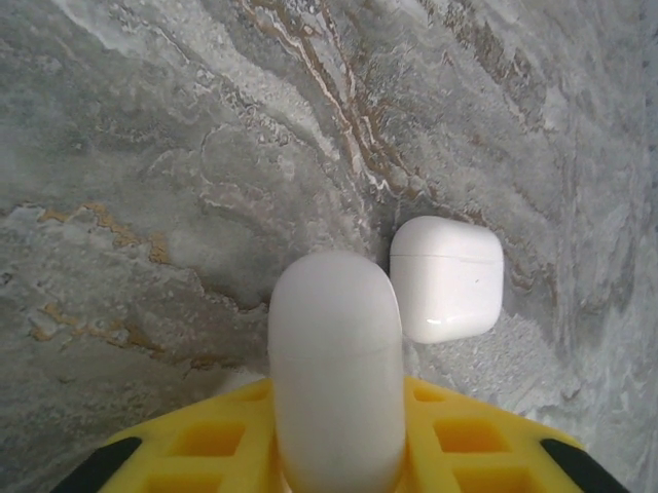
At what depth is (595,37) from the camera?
0.348m

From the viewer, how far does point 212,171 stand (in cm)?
10.0

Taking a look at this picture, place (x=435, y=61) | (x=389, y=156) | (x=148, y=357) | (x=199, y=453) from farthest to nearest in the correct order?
1. (x=435, y=61)
2. (x=389, y=156)
3. (x=148, y=357)
4. (x=199, y=453)

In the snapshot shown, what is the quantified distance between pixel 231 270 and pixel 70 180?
0.041m

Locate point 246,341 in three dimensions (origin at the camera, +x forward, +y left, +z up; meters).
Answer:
(0.106, 0.021, -0.025)

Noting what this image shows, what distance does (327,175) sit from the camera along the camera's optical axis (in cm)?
12.7

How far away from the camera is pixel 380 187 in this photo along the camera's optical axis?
14.5 centimetres

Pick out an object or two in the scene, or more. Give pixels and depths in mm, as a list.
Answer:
- white charging case [336,354]: 56 mm

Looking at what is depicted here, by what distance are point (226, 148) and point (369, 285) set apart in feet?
0.199

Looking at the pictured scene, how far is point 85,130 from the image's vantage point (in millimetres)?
81

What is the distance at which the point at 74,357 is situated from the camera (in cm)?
7.9

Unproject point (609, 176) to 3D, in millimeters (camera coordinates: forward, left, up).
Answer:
(368, -260, 65)

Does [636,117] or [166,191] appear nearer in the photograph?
[166,191]

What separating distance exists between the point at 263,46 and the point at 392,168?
6.2 cm

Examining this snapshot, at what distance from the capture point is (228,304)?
10.3 centimetres

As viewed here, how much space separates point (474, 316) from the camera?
0.488ft

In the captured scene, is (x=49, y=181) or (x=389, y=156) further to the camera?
(x=389, y=156)

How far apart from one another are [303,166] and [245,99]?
0.083 ft
